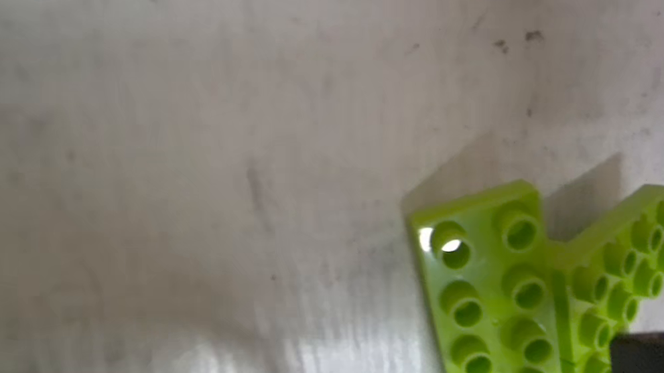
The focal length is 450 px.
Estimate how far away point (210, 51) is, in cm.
8.5
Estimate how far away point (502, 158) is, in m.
0.13
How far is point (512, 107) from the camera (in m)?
0.13
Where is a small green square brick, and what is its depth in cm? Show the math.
Pixel: (480, 240)
Endpoints: (432, 321), (550, 293)
Size in pixels = sqrt((550 - 432)^2 + (321 - 293)^2) = 121 px
Physical size: about 3.3 cm
Depth = focal length * physical size / size in pixels = 450 * 3.3 / 121 = 12.3 cm
